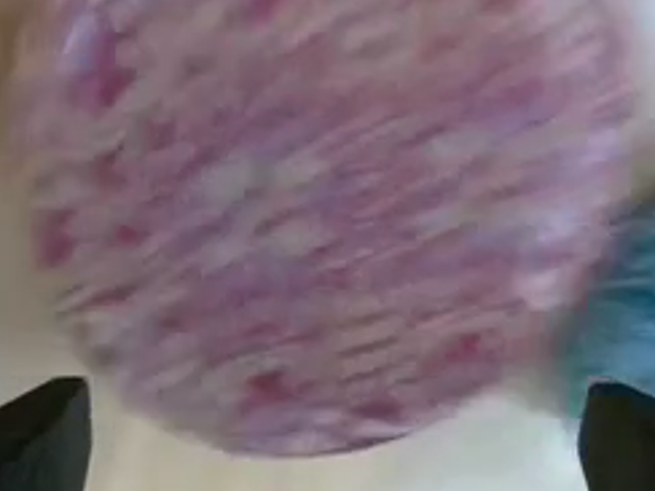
Query: how far away is point (30, 422) from the camera in this shot
Result: 87mm
Query: what is distance of point (226, 422) to the camera
Result: 94mm
Query: Need depth of point (44, 320) from the camera.
Result: 111mm
Query: Give me the depth of point (594, 376).
Result: 139mm
